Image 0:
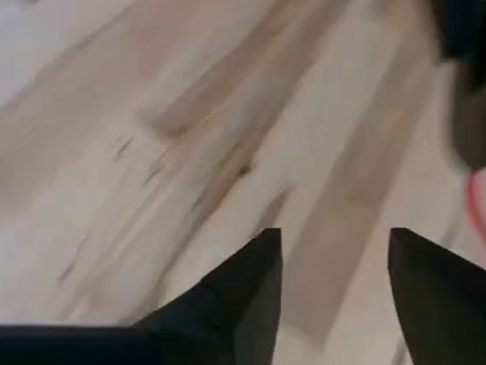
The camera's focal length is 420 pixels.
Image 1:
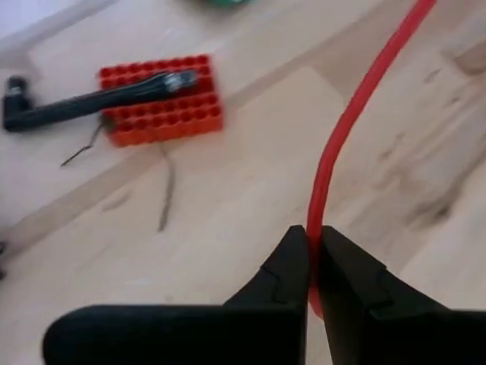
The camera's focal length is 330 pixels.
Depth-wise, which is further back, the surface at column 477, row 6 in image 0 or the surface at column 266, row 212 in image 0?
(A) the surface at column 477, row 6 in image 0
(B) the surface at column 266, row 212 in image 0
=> B
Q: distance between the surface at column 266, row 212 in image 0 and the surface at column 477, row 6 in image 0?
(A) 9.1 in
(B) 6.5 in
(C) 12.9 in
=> B
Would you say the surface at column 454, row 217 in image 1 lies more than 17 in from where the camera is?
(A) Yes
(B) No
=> B
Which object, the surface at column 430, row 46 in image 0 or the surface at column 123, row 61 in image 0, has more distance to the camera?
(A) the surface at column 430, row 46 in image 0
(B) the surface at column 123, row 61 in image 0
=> A
